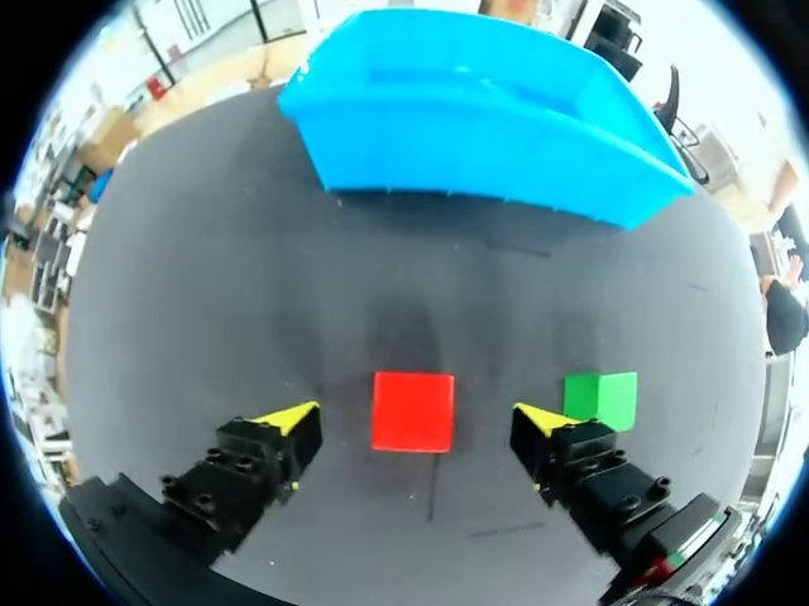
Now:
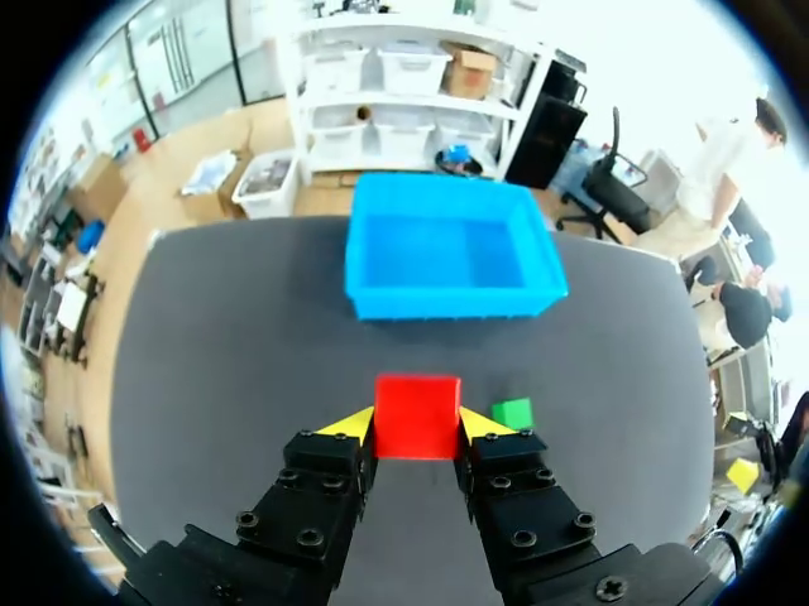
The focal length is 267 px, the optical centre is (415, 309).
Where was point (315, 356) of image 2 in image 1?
[240, 253]
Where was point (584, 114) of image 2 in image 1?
[639, 64]
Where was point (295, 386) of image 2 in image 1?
[204, 306]
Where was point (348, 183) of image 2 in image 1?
hidden
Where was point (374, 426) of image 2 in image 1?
on the gripper
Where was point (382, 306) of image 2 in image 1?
[358, 146]
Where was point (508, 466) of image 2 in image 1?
on the gripper
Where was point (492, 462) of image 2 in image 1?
on the gripper
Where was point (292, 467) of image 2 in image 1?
on the gripper
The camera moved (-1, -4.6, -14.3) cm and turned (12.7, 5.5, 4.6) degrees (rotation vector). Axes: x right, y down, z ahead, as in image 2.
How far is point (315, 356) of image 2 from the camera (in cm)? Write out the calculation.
Match in image 1: (240, 253)
Lens distortion: too large to triangulate
Depth ≈ 26.6 cm
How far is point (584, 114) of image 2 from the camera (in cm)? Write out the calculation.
Match in image 1: (639, 64)
Lens distortion: too large to triangulate
Depth ≈ 96.9 cm
